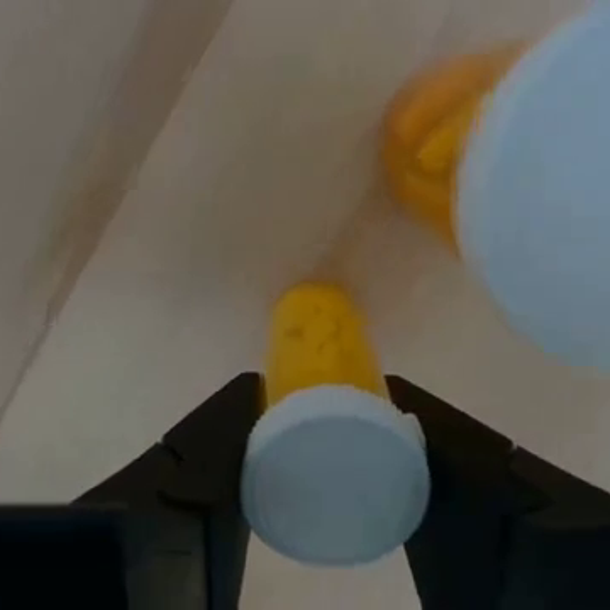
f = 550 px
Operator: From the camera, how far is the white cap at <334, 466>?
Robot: The distance from the camera to the white cap at <334, 466> comes out to 7 cm.
